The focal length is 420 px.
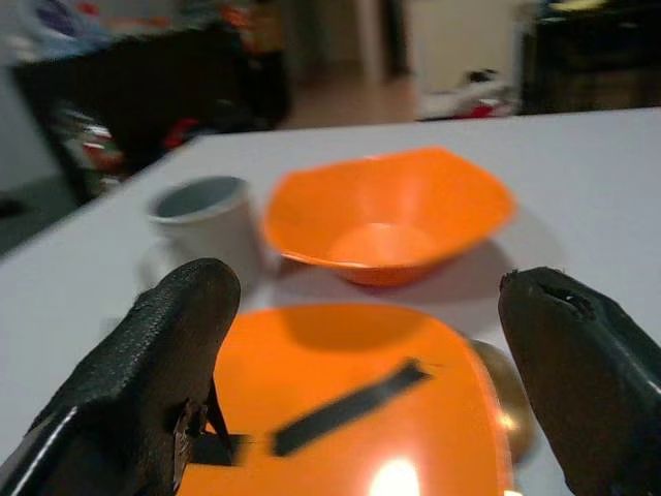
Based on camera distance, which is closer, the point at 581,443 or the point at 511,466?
the point at 581,443

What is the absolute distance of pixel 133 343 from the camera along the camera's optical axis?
0.063 metres

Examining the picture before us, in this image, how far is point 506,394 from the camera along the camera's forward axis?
0.218 metres

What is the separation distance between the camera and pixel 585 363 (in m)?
0.070

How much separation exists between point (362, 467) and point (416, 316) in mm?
99

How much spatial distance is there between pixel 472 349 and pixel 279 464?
122mm

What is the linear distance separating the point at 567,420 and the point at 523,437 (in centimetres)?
14.6

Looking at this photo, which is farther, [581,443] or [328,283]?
[328,283]

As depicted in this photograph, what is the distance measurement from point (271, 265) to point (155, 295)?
0.999 feet

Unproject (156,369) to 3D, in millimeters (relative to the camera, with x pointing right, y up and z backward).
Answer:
(-26, -18, -62)

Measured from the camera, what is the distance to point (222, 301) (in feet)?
0.299

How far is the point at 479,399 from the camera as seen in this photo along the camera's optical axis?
0.212 metres

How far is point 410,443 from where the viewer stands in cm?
21.0

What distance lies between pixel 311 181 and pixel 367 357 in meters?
0.190

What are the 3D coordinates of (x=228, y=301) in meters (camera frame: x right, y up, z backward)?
(-0.024, -0.012, -0.096)

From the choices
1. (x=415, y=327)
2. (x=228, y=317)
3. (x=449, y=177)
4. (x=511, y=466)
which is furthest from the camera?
(x=449, y=177)

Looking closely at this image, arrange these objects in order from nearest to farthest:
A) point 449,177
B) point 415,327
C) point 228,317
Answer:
point 228,317
point 415,327
point 449,177

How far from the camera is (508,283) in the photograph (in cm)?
9.6

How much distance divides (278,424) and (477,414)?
0.107 m

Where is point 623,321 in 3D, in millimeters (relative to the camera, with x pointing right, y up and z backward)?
(48, -12, -69)

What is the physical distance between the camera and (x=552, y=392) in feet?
0.258

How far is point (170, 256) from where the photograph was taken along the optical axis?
317mm

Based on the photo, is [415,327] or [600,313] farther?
[415,327]
